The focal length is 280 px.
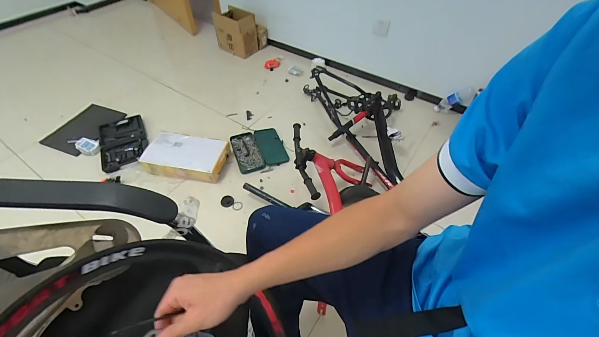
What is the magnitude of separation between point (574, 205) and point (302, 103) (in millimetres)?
1454

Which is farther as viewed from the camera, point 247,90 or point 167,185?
point 247,90

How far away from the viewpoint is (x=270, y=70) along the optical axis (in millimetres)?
1831

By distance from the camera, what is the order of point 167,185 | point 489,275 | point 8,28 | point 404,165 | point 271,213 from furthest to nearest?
1. point 8,28
2. point 404,165
3. point 167,185
4. point 271,213
5. point 489,275

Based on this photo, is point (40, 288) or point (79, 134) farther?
point (79, 134)

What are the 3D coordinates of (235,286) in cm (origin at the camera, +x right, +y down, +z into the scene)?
(-8.2, 15.2, 35.5)

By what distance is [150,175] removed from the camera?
1233 mm

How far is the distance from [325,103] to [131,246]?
1.305 m

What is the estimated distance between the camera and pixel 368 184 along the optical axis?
1200mm

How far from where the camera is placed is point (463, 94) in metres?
1.472

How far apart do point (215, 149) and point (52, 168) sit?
2.408 ft

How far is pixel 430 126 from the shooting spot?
1.520 metres

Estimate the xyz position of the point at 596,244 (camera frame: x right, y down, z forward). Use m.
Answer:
(0.216, 0.056, 0.201)

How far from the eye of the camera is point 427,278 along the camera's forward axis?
0.452m

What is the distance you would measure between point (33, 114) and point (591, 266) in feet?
7.131

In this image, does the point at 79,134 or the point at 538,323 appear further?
the point at 79,134

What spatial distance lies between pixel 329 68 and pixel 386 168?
2.884ft

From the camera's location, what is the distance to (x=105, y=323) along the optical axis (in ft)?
1.660

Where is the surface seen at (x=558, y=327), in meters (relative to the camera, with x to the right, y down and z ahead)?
(0.204, 0.125, 0.217)

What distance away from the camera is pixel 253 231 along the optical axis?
57.1cm

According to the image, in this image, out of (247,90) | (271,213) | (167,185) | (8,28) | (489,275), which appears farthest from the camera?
(8,28)

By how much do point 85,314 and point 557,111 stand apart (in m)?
0.724

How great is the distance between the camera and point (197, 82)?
1.602 meters
